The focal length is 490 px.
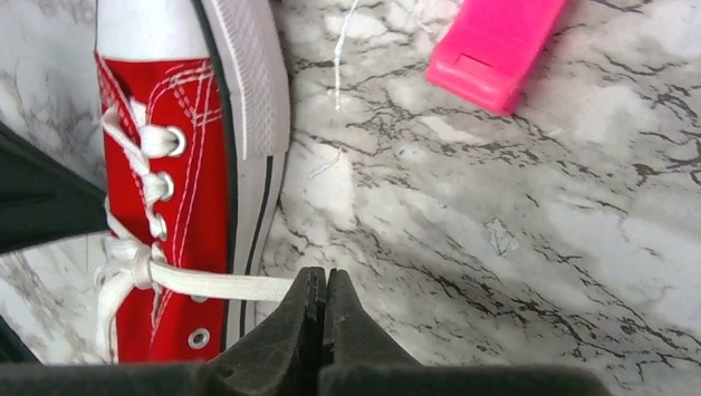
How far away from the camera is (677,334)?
0.128m

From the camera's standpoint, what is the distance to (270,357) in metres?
0.079

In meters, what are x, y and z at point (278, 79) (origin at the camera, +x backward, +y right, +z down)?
(-0.171, -0.025, -0.041)

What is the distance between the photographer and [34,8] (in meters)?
0.279

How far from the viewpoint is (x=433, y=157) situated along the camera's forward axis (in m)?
0.158

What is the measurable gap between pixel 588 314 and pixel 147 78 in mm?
156

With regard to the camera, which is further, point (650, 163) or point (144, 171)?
point (144, 171)

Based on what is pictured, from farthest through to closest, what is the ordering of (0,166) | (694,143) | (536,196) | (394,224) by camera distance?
(0,166)
(394,224)
(536,196)
(694,143)

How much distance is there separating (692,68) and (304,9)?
0.121 m

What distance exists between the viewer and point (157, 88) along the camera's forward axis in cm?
15.7

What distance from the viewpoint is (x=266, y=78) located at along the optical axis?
16.6 centimetres

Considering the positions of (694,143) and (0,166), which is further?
(0,166)

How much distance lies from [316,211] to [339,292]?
7.5 centimetres

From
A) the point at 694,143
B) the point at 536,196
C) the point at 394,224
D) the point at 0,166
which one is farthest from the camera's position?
the point at 0,166

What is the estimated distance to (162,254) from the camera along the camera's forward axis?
0.574ft

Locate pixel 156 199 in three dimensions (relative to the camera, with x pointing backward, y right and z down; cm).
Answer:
(-16.7, -6.7, 0.0)

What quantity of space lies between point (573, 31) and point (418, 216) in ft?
0.234

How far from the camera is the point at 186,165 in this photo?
0.532ft

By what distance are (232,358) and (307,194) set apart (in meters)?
0.115

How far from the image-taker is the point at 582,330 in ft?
0.464

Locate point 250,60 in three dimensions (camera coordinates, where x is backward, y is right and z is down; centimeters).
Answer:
(-16.1, -3.3, -4.5)

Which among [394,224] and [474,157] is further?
[394,224]

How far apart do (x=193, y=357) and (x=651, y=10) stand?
0.185 meters
